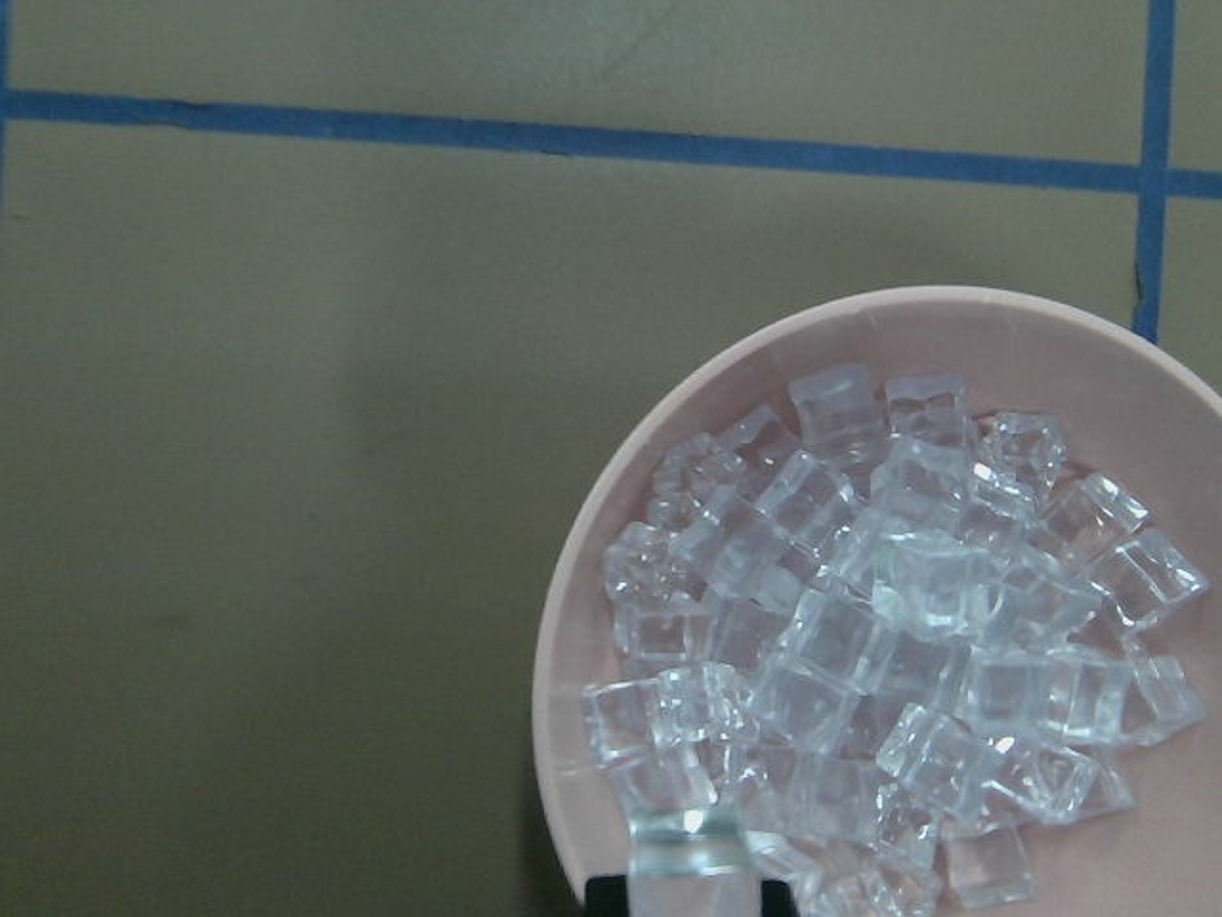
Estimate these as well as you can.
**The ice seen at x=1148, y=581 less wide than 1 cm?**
no

